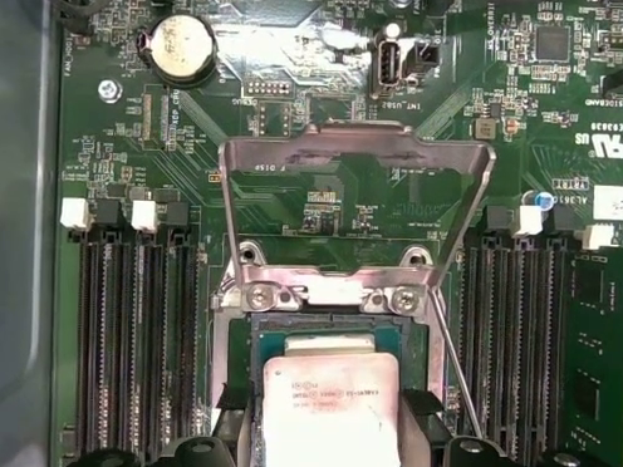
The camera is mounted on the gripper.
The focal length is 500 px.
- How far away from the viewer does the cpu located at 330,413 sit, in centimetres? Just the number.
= 16.0
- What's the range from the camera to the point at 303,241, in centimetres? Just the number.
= 16.7
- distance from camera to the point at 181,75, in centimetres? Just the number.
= 15.7
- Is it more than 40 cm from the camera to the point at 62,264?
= no
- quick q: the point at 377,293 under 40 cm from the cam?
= yes
